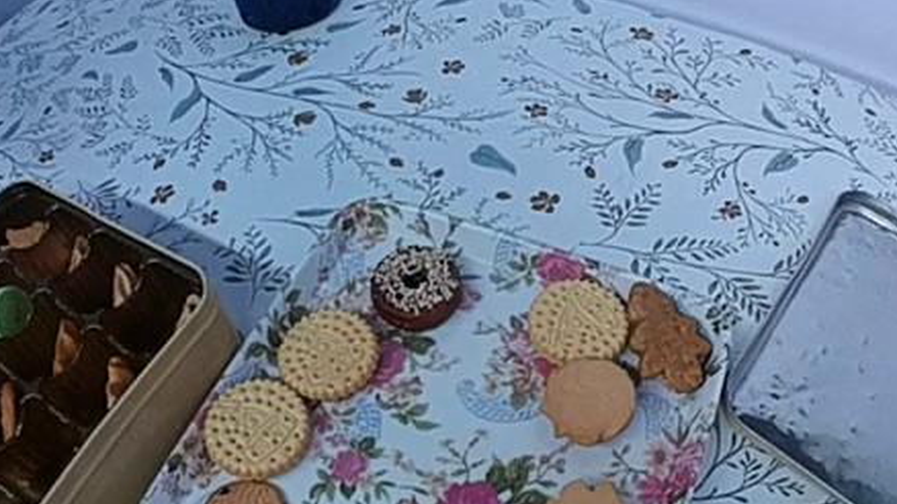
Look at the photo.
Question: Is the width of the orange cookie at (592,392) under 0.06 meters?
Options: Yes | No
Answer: Yes

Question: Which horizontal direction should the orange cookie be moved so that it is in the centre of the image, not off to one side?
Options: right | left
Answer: left

